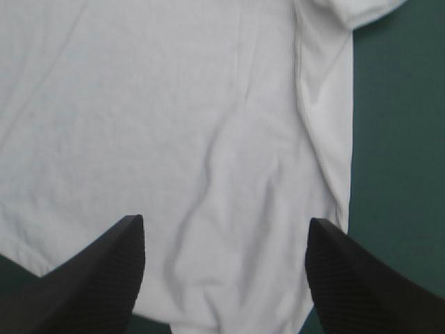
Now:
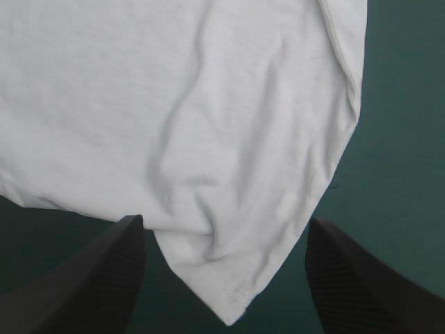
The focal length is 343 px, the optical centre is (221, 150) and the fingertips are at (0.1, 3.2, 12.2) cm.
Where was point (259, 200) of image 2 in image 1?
[260, 300]
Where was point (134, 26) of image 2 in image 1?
[156, 148]
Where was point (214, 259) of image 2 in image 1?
out of view
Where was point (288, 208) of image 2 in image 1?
[286, 307]
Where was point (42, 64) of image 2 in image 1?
[83, 176]
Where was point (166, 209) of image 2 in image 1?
[179, 306]
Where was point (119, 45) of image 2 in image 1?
[144, 163]
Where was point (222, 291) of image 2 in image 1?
out of view
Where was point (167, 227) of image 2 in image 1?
[181, 320]
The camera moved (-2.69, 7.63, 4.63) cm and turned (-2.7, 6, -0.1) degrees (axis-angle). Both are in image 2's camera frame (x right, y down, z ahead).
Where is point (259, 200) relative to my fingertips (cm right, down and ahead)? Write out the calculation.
In image 1: (260, 300)
Lens distortion: small
With the camera's turn undone = (260, 300) rotated by (2.7, -6, 0.1) degrees = (223, 280)
Parallax in y = 280 - 200 = 80 px
Pixels from centre = 280 - 150 = 130 px
Depth = (focal length * move down - pixels from centre * move ahead) / parallax = (343 * 7.63 - 130 * 4.63) / 80 = (2617.09 - 601.9) / 80 = 2015.19 / 80 = 25.2 cm
Right of the camera = (x - centre x) * depth / focal length = (259 - 221) * 25.2 / 343 = 2.8 cm
Down from the camera = (y - centre y) * depth / focal length = (200 - 150) * 25.2 / 343 = 3.7 cm
Offset = (right, down, depth) - fingertips = (2.8, 3.7, 25.2) - (0.1, 3.2, 12.2) = (2.7, 0.5, 13.0) cm
Would closing now pinch that exact spot? no
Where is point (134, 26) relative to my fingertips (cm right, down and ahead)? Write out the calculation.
In image 1: (156, 148)
Lens distortion: small
With the camera's turn undone = (156, 148) rotated by (2.7, -6, 0.1) degrees = (118, 131)
Parallax in y = 131 - 26 = 105 px
Pixels from centre = 131 - 150 = -19 px
Depth = (focal length * move down - pixels from centre * move ahead) / parallax = (343 * 7.63 - (-19) * 4.63) / 105 = (2617.09 - (-87.97)) / 105 = 2705.06 / 105 = 25.8 cm
Right of the camera = (x - centre x) * depth / focal length = (134 - 221) * 25.8 / 343 = -6.5 cm
Down from the camera = (y - centre y) * depth / focal length = (26 - 150) * 25.8 / 343 = -9.3 cm
Offset = (right, down, depth) - fingertips = (-6.5, -9.3, 25.8) - (0.1, 3.2, 12.2) = (-6.6, -12.5, 13.6) cm
Would closing now pinch that exact spot? no
